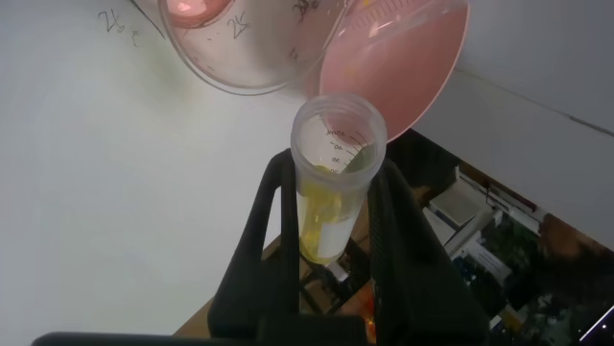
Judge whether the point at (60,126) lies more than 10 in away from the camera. No
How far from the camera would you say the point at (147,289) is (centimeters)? 32.9 cm
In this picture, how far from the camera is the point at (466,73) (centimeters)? 42.1 cm
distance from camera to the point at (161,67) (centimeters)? 21.1 cm
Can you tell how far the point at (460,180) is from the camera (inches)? 90.4 in
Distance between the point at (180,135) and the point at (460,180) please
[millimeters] 2402 mm
